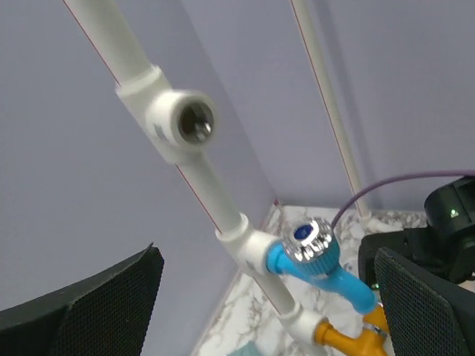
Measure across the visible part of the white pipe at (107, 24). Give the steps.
True size ≈ 2.7 cm
Edges: (88, 38), (121, 15)
Size in the image = √((121 - 88)² + (38 - 15)²) = 40 px
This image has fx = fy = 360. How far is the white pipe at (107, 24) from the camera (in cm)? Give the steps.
Distance = focal length × true size / size in the image = 360 × 2.7 / 40 = 24.3 cm
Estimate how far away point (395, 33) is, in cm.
64.0
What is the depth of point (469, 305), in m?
0.086
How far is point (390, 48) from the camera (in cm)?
66.5
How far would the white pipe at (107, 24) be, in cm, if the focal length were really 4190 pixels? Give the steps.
Distance = focal length × true size / size in the image = 4190 × 2.7 / 40 = 282.8 cm
